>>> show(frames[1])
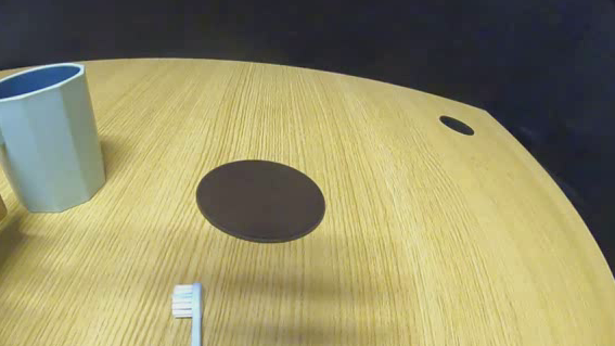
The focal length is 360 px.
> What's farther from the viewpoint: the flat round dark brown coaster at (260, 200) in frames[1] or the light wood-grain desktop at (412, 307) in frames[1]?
the flat round dark brown coaster
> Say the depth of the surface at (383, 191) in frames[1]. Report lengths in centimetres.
27.0cm
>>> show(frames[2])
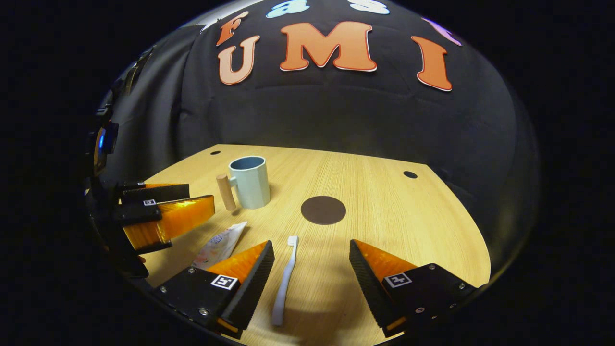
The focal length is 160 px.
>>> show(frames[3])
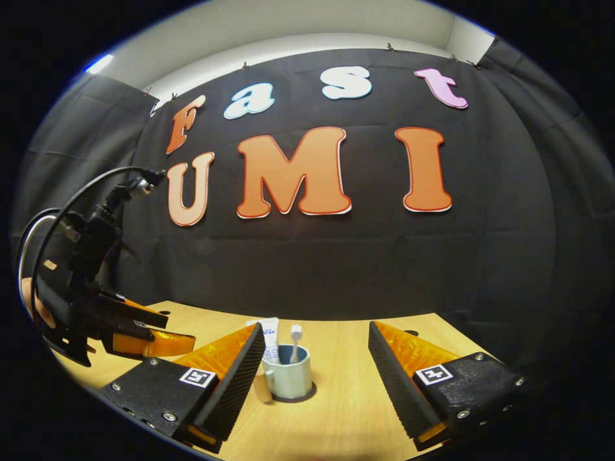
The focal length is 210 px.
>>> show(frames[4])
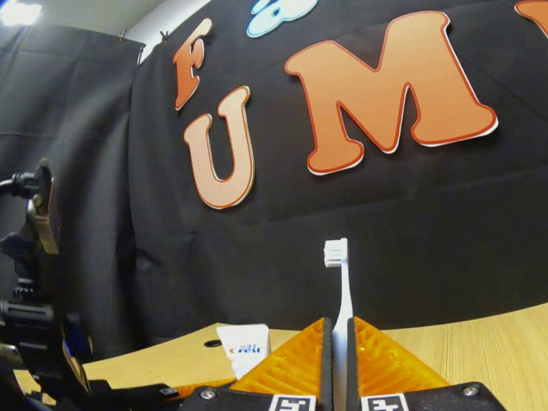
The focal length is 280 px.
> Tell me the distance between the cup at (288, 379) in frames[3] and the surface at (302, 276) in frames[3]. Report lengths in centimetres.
39.4cm
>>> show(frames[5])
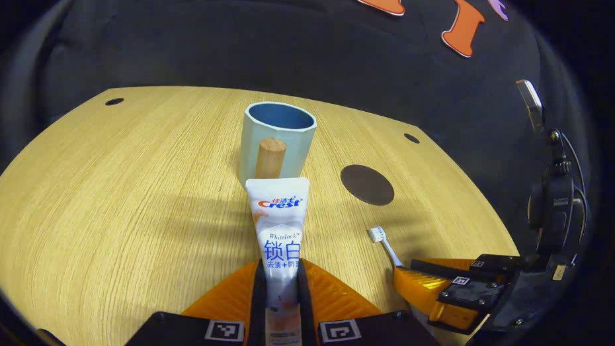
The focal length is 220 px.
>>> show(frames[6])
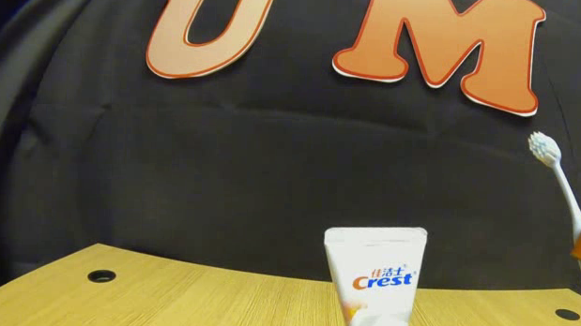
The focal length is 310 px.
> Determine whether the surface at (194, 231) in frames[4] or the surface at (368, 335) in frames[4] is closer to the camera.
the surface at (368, 335) in frames[4]
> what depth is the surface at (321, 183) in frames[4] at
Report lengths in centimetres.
53.9cm
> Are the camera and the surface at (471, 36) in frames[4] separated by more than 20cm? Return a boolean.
true
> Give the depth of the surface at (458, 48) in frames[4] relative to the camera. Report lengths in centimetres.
33.1cm
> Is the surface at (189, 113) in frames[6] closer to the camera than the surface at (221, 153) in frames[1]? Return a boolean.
false
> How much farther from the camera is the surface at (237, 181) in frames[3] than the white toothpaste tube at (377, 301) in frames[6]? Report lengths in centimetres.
56.5cm
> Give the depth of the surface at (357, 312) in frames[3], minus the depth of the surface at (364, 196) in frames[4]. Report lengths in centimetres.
8.9cm
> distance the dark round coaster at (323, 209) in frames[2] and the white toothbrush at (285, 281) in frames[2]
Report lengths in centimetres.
16.4cm
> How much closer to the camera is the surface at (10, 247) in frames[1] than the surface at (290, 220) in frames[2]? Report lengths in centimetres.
11.2cm
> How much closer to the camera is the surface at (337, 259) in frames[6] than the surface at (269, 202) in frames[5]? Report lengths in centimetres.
3.7cm
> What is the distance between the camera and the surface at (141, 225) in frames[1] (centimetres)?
18.6cm
